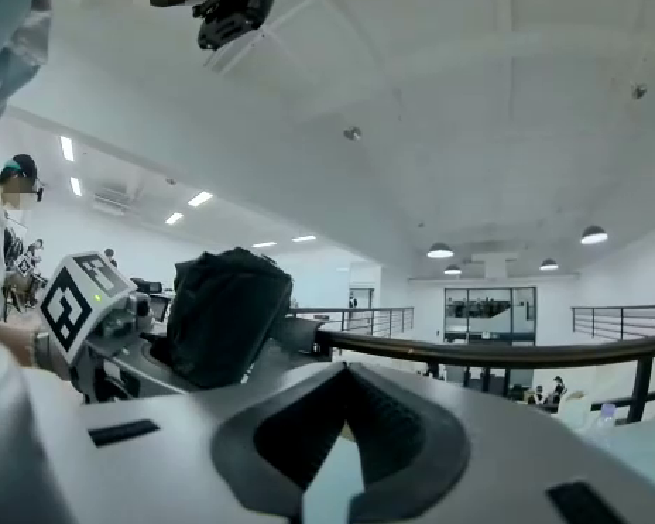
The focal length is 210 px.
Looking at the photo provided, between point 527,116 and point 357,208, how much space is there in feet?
10.827

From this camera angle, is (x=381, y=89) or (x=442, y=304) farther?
(x=442, y=304)

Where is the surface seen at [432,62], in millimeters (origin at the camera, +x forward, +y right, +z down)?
(1662, 1121, -2243)

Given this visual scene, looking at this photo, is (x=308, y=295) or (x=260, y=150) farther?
(x=308, y=295)

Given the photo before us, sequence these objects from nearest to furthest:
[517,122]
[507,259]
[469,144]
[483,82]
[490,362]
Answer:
[490,362] → [483,82] → [517,122] → [469,144] → [507,259]

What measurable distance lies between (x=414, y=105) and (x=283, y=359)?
3210 mm

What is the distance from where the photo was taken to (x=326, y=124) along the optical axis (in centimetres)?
289.3

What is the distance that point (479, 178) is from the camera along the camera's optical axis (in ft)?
11.267

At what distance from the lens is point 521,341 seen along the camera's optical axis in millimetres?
5067

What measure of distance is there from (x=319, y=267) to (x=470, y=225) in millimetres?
4516

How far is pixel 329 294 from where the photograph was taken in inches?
231.83

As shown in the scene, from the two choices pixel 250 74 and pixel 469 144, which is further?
pixel 469 144

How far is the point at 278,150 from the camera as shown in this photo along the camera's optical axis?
8.599 ft

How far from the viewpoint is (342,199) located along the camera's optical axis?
3.754m

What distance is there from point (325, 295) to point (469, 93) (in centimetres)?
537.9

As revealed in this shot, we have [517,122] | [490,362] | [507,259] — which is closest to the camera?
[490,362]

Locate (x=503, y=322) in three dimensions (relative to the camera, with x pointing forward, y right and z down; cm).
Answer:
(540.6, 558.7, 201.9)

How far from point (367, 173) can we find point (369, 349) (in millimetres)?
3784

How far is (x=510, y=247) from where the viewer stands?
525.8 centimetres

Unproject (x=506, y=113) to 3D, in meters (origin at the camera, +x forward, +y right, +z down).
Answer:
(1.972, 2.427, -2.072)

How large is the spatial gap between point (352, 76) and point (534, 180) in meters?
3.997

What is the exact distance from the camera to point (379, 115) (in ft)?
8.498

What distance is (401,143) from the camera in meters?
3.069
